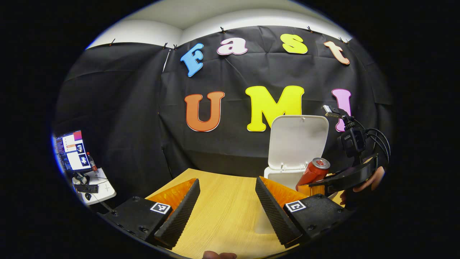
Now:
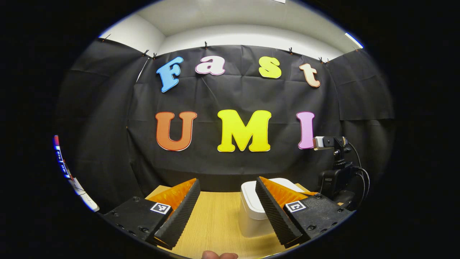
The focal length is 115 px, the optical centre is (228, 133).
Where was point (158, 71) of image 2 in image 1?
[182, 59]
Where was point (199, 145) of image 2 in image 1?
[228, 125]
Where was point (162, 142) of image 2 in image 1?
[191, 123]
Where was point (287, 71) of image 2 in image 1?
[313, 48]
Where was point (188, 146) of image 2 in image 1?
[217, 126]
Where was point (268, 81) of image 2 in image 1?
[295, 56]
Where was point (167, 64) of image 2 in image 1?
[189, 51]
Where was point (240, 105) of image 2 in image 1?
[269, 81]
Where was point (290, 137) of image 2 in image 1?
[326, 117]
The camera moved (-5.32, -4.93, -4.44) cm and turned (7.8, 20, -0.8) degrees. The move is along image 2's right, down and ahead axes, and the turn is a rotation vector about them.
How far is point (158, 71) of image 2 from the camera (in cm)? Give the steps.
Match in image 1: (182, 59)
Lens distortion: too large to triangulate
Estimated depth: about 66.9 cm
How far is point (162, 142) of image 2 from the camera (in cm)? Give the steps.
Match in image 1: (191, 123)
Lens distortion: too large to triangulate
Estimated depth: about 66.1 cm
